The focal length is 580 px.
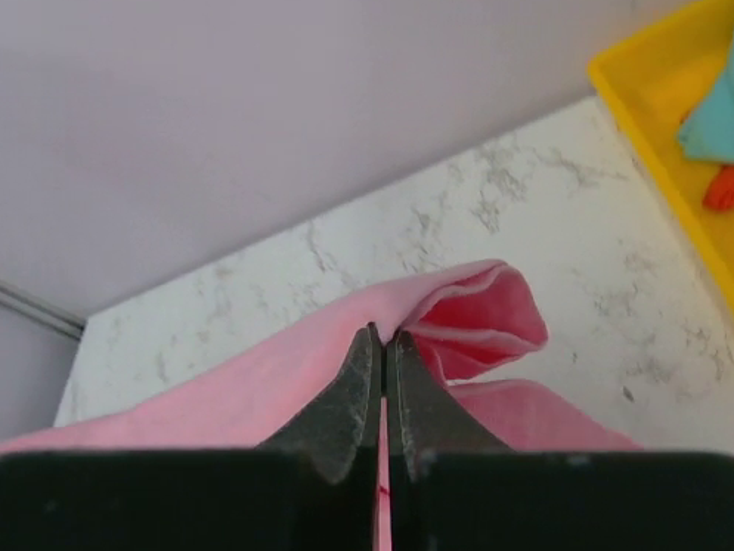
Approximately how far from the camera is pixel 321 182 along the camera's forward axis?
2.477 feet

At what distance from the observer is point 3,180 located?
754 mm

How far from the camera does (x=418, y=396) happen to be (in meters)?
0.099

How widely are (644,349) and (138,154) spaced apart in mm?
606

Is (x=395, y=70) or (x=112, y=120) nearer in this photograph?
(x=395, y=70)

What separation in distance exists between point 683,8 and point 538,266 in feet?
0.970

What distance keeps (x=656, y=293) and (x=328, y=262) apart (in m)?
0.393

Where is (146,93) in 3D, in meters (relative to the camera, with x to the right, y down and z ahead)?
(-0.243, -0.201, 0.643)

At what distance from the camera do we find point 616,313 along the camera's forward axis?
491 mm

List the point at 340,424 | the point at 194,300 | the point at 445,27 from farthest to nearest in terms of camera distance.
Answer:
the point at 194,300 > the point at 445,27 > the point at 340,424

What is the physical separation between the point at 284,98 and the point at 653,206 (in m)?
0.403

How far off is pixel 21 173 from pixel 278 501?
33.22 inches

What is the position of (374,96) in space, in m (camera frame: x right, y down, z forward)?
(0.009, -0.201, 0.645)

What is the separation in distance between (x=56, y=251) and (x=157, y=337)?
198 millimetres

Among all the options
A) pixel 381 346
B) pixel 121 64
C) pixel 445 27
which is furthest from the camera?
pixel 121 64

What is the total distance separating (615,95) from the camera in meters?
0.530

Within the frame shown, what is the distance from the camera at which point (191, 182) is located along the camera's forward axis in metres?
0.757

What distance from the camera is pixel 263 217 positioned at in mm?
810

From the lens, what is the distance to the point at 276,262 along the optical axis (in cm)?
79.7

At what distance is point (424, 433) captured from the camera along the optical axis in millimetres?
83

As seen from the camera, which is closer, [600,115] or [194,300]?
[600,115]

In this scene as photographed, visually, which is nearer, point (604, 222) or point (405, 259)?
point (604, 222)

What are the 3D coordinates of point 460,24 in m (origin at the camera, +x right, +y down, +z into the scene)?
(0.094, -0.253, 0.571)
